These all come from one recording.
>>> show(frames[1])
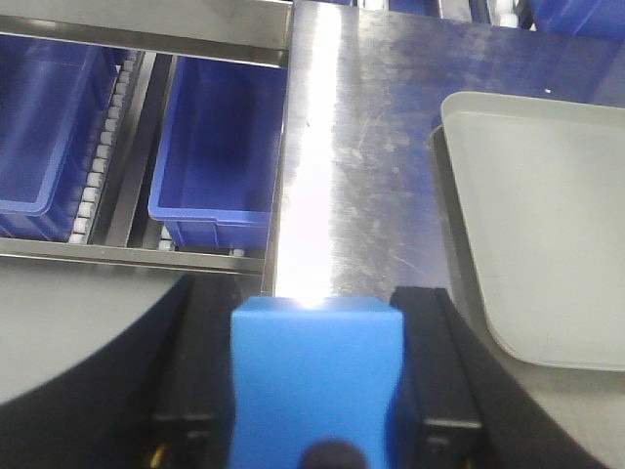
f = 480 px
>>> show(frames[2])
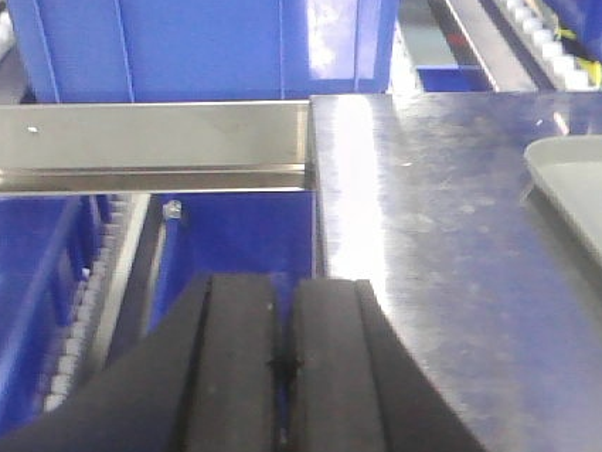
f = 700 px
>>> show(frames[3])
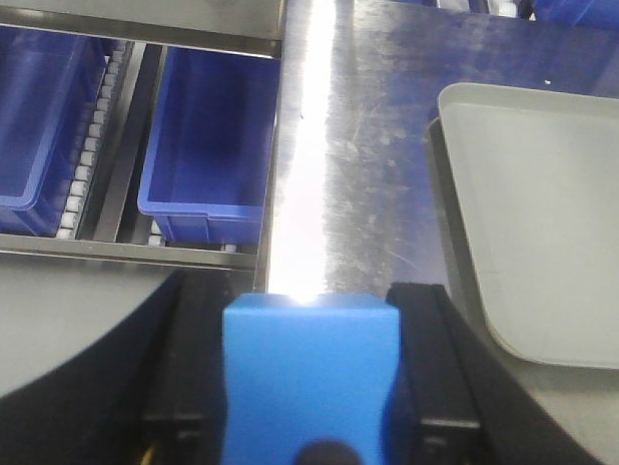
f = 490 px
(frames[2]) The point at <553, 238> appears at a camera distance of 15.6 inches.
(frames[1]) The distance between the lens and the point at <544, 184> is 14.8 inches.
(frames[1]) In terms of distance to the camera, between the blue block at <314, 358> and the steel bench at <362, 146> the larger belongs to the steel bench.
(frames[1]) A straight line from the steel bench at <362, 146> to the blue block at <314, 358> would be 12.2 inches long.
